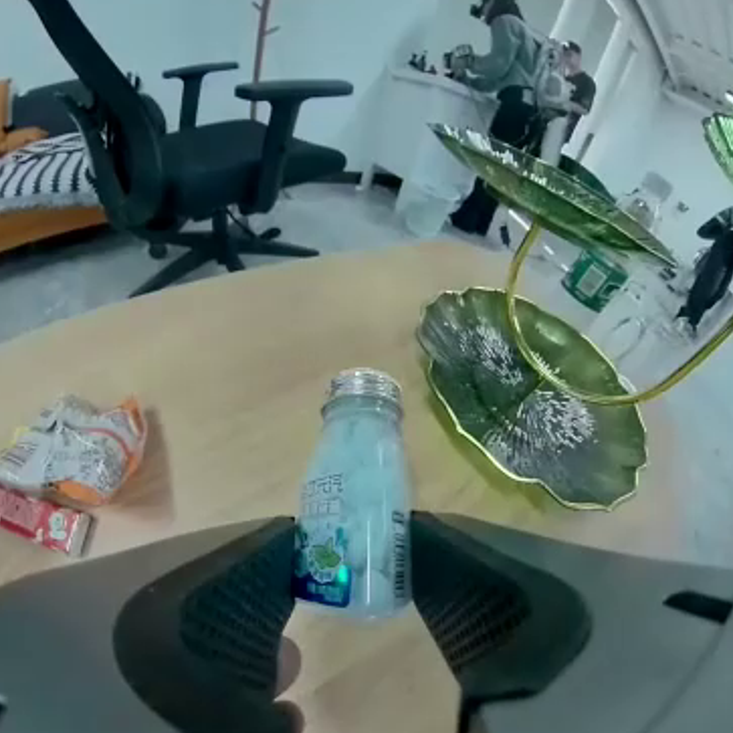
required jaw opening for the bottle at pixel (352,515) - 36 millimeters.
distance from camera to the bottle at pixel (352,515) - 89 millimeters.
